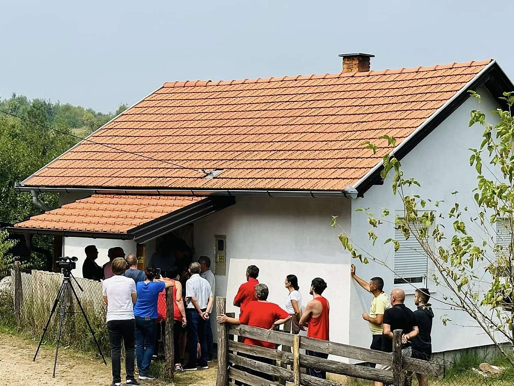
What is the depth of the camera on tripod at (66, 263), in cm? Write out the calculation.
Endpoints: (56, 261), (77, 261)
True size ≈ 33.5 cm
Size in pixels = 77 - 56 = 21 px
Focal length ≈ 790 px
Distance = focal length * true size / size in pixels = 790 * 33.5 / 21 = 1260.2 cm
